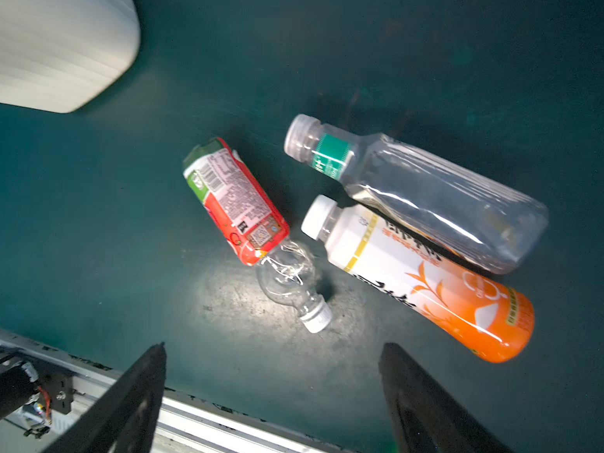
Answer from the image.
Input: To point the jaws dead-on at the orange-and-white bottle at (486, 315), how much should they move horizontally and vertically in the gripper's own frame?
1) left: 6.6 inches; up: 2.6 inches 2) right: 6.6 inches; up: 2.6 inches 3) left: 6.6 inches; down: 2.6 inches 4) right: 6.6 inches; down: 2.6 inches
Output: 4)
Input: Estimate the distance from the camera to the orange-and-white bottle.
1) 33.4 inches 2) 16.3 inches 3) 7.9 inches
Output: 3)
